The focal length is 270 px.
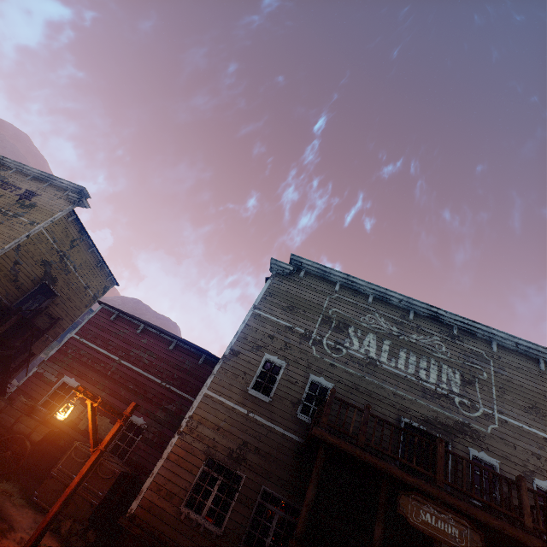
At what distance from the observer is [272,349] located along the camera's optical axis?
11.6 m

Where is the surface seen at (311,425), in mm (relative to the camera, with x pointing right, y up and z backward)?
(1229, -4901, -8836)

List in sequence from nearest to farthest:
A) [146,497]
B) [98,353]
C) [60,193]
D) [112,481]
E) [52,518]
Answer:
[52,518] → [146,497] → [112,481] → [98,353] → [60,193]

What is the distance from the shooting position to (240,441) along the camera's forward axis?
370 inches

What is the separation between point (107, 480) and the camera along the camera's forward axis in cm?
914

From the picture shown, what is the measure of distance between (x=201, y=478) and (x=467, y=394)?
10.5 meters

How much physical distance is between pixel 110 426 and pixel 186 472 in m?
5.31

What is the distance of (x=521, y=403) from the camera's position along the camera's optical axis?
1087 centimetres

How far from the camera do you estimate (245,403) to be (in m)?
10.1

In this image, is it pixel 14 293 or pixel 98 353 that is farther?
pixel 14 293

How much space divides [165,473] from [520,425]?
12873mm

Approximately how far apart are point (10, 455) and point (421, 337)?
16.4m

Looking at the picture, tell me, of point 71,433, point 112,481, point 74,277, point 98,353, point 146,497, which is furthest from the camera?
point 74,277

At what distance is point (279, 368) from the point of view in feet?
53.3

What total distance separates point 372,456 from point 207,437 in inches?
220

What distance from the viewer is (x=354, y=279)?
1395cm

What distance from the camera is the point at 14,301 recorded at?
54.8 ft

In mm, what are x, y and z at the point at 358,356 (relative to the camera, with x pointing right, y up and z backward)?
(3620, -3547, -11641)

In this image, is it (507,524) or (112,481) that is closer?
(507,524)

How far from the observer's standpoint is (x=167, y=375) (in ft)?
44.0

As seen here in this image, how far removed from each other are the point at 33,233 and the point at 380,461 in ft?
67.6

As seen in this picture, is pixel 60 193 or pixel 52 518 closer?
pixel 52 518

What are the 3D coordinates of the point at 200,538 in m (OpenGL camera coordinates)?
(-2.09, -7.56, -7.81)
